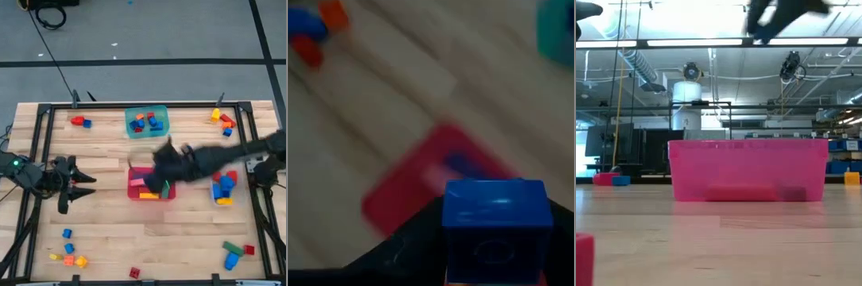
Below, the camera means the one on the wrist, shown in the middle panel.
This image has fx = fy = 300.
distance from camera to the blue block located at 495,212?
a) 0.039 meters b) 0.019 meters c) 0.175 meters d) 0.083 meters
d) 0.083 meters
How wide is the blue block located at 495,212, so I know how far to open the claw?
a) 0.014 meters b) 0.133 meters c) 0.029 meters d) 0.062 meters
c) 0.029 meters
